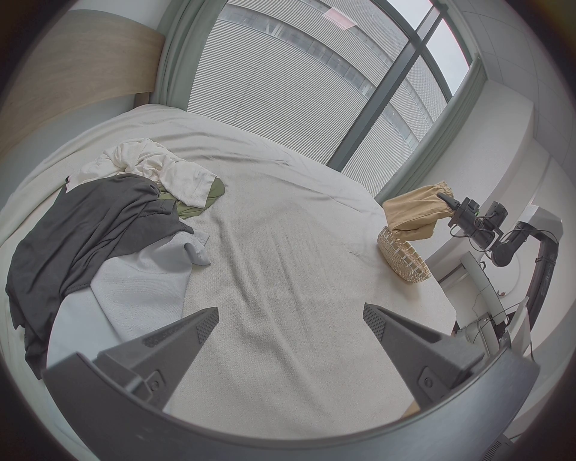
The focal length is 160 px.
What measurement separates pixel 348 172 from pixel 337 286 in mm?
1397

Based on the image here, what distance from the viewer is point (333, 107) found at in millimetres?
1063

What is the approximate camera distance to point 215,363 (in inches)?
5.55

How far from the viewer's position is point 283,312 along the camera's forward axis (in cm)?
23.6

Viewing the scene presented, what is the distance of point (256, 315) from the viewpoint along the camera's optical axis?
21.3cm

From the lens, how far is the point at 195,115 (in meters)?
0.74

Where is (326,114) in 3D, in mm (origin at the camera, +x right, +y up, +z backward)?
(326, 974, -1099)

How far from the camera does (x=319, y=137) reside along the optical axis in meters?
1.24

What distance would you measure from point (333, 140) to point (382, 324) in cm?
155.1

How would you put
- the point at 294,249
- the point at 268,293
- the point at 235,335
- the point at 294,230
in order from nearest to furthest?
the point at 235,335, the point at 268,293, the point at 294,249, the point at 294,230

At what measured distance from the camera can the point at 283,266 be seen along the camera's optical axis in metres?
0.30

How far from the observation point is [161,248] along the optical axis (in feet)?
0.59

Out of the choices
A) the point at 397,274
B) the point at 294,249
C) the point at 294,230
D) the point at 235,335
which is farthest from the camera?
the point at 397,274

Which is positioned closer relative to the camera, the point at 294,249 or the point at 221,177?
the point at 294,249

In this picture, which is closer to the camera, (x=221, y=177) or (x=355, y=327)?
(x=355, y=327)

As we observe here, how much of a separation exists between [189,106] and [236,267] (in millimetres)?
1237

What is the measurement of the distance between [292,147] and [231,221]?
1.17 m

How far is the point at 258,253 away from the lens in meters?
0.30

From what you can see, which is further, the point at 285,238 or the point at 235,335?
the point at 285,238

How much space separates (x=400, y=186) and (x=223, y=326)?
2046 millimetres

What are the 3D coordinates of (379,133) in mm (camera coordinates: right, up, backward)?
(868, 911, -1185)

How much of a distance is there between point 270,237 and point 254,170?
299 mm

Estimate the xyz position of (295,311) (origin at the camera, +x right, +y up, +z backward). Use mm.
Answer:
(13, -138, -247)
